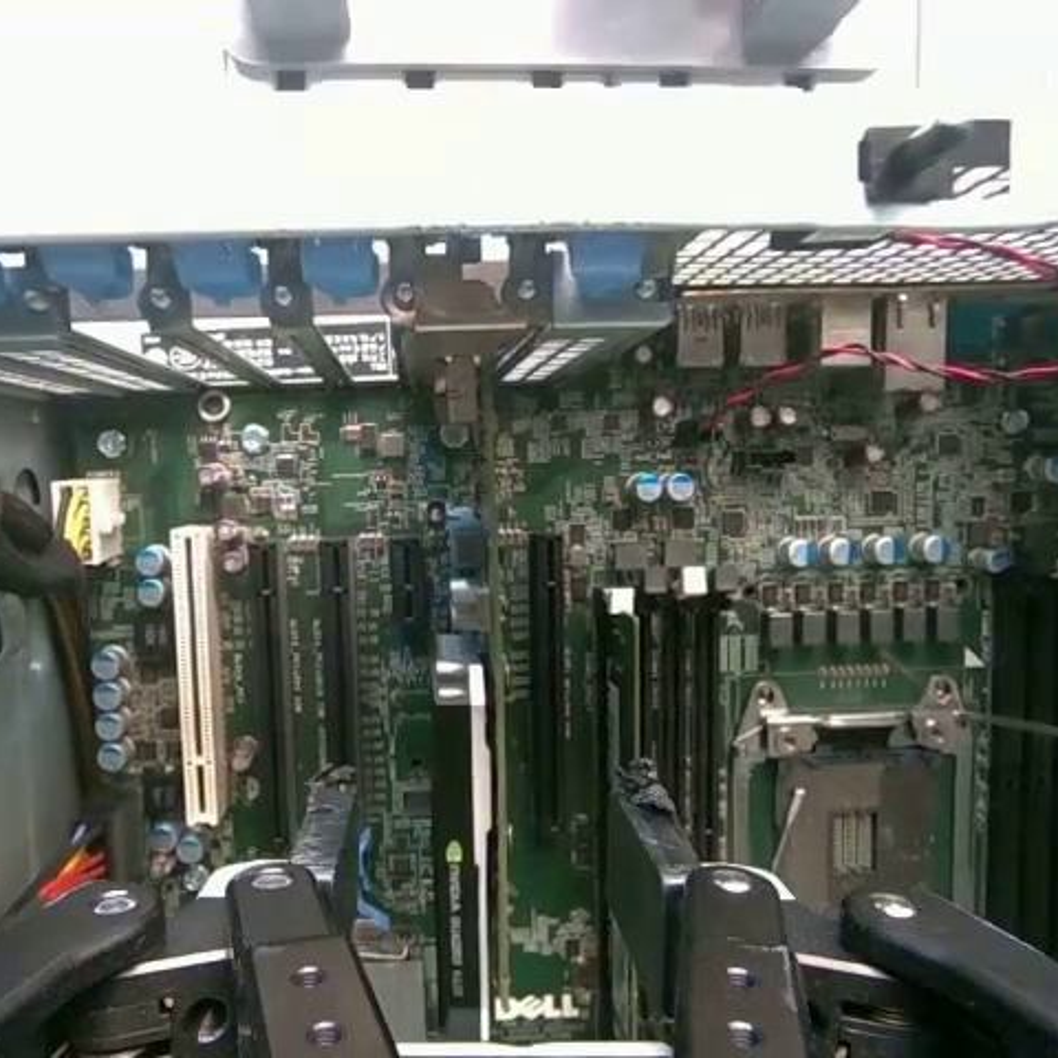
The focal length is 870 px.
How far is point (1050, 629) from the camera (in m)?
0.264
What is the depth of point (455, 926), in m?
0.196
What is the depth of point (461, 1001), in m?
0.198
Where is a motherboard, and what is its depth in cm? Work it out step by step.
Pixel: (741, 594)
Edge pixels: (99, 758), (995, 610)
Apparent span = √((995 - 99)² + (758 - 610)²) = 908 px
Physical span ≈ 27.4 cm
Distance from the camera = focal length × physical span / apparent span = 870 × 27.4 / 908 = 26.3 cm
